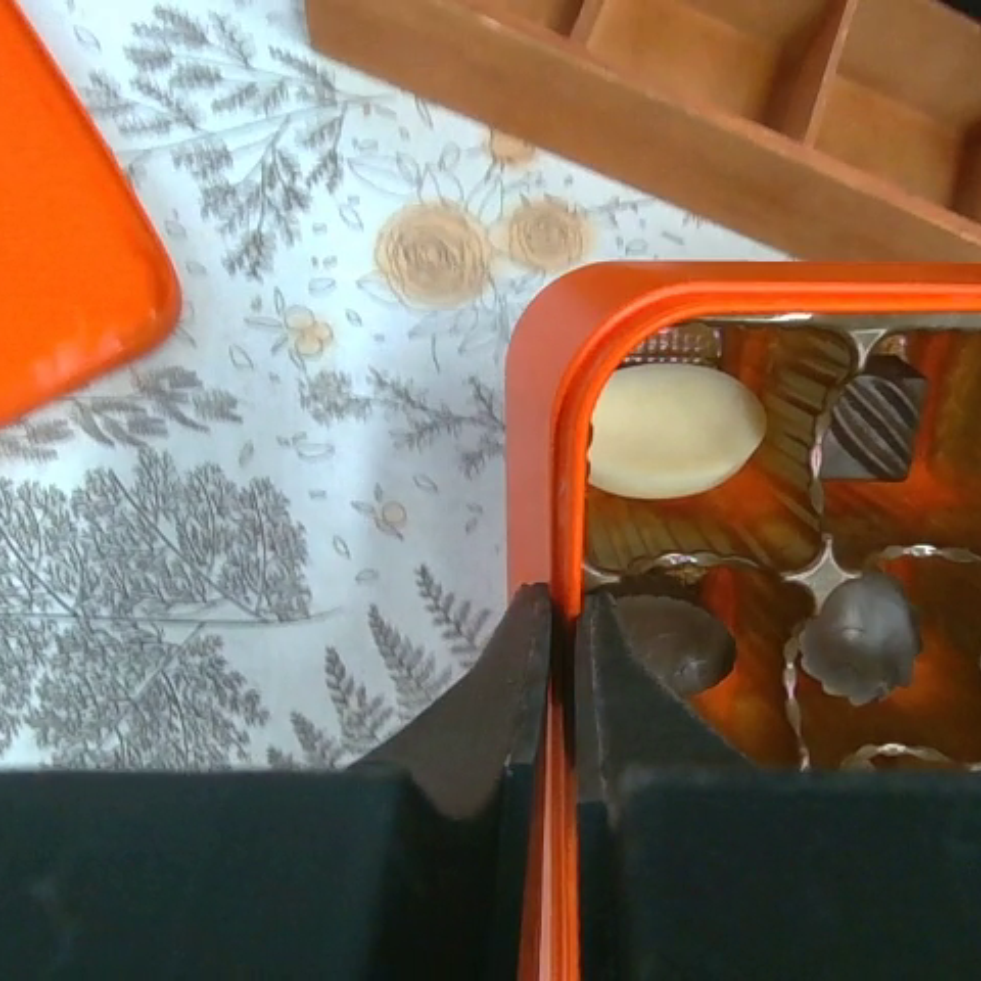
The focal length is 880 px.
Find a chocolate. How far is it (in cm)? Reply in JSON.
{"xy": [861, 632], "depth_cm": 18.1}
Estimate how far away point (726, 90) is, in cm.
34.1
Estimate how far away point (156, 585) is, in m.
0.259
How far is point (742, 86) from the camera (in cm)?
34.3
